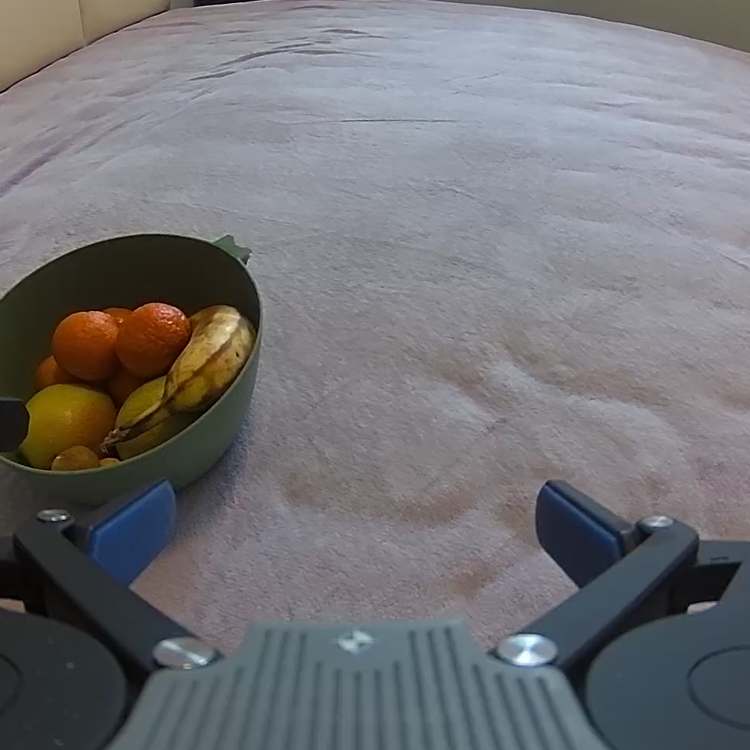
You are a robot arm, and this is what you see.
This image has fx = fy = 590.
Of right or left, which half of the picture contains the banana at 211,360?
Left.
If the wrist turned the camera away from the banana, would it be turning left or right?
Right.
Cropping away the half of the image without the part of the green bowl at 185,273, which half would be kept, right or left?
Left.
